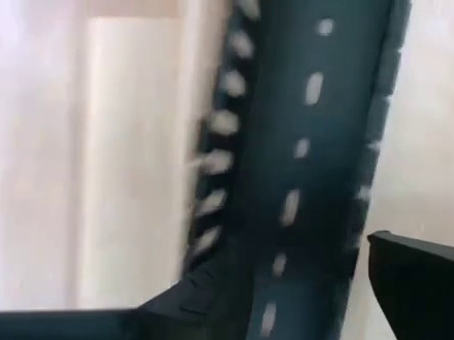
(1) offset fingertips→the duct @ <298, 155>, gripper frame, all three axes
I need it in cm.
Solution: 0.2 cm to the left, then 2.0 cm up, then 3.8 cm forward
